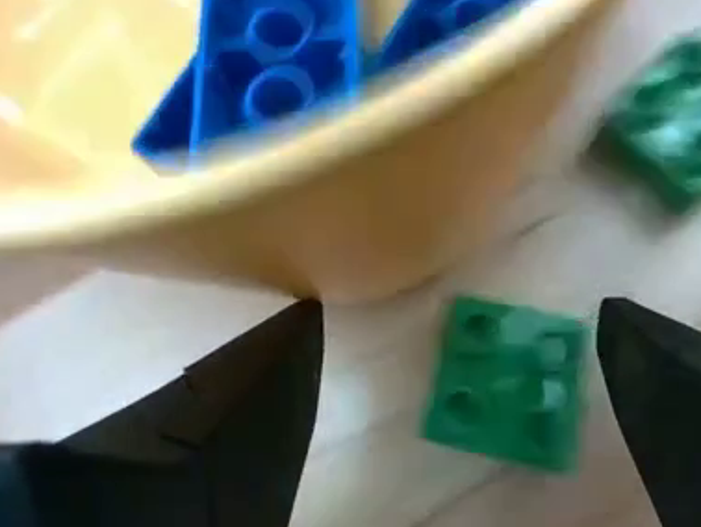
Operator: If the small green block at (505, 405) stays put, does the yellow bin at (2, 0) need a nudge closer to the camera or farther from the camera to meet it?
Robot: Closer
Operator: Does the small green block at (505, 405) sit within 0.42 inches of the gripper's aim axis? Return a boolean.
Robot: False
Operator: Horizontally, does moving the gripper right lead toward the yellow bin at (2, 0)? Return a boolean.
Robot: False
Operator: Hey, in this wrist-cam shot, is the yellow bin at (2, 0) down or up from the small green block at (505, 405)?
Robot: Up
